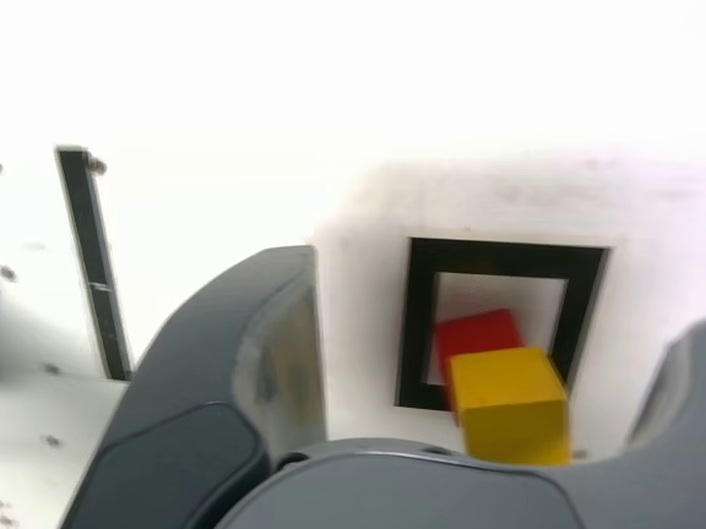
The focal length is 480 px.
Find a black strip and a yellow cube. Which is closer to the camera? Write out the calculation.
Black strip: at (72, 158), depth ≈ 25.7 cm
Yellow cube: at (511, 398), depth ≈ 19.2 cm
Compare the depths: 19.2 < 25.7
Closer to the camera: yellow cube
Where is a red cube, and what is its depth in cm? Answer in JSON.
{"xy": [489, 331], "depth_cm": 24.1}
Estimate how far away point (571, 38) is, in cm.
19.9
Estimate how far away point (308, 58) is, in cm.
21.9
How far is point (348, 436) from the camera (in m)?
0.30
